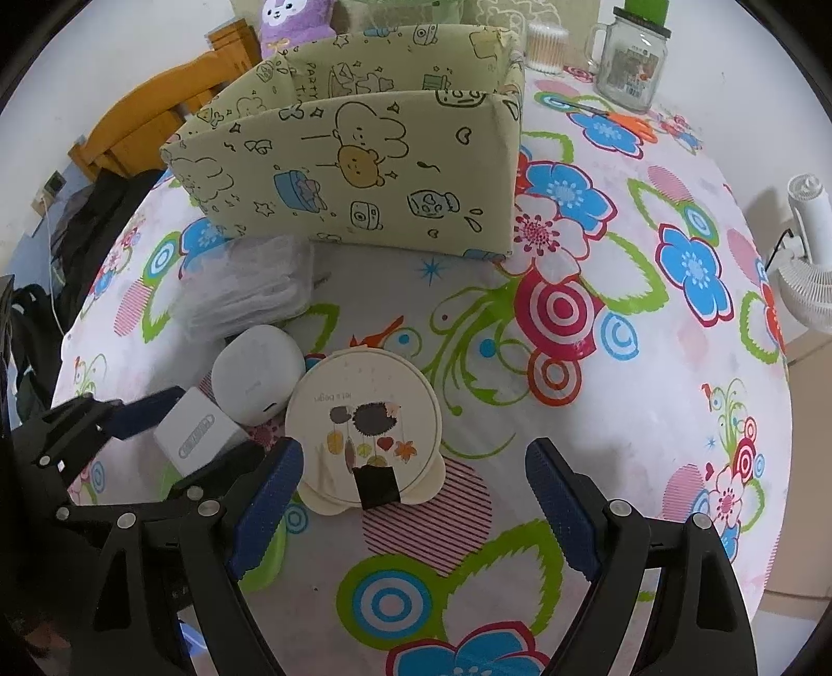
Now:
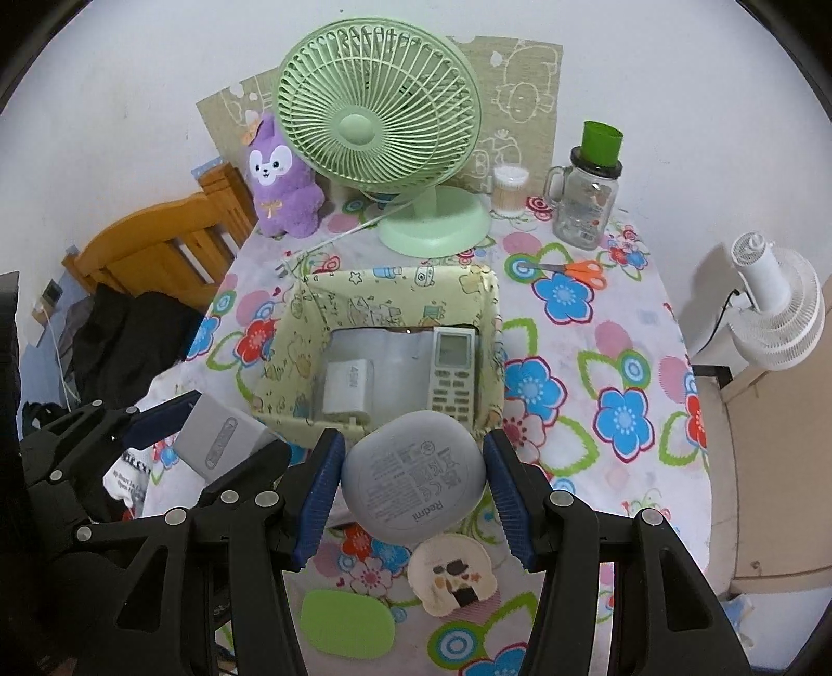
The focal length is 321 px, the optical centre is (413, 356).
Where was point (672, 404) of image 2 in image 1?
[747, 281]
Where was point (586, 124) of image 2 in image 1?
out of view
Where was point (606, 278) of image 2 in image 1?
[656, 137]
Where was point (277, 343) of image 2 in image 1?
[226, 91]
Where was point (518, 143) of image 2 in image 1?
[558, 11]
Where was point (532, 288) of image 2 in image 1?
[568, 116]
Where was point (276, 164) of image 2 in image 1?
[289, 6]
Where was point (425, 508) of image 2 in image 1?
moved
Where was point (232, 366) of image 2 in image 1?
hidden
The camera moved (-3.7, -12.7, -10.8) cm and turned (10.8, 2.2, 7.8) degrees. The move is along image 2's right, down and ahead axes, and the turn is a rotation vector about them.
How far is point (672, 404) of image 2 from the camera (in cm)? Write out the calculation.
Same point in image 1: (747, 281)
Lens distortion: too large to triangulate
Depth by eye ≈ 28.1 cm
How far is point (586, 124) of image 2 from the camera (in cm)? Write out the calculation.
Same point in image 1: out of view, so can't triangulate
Depth by eye ≈ 27.3 cm
